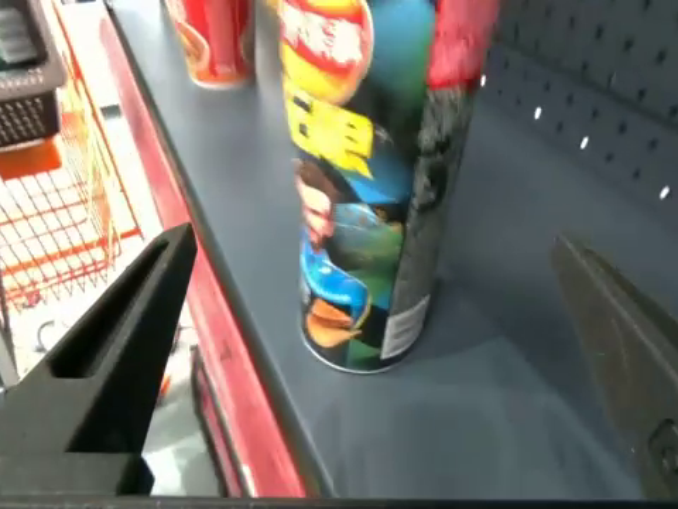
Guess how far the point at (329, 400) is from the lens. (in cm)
about 21.8 centimeters
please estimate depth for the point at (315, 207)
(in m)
about 0.176 meters
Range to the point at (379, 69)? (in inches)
about 5.2 inches
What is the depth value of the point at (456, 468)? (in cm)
about 19.7 centimeters
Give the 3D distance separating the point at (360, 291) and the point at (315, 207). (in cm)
about 4.2 centimeters
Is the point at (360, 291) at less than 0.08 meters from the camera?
no
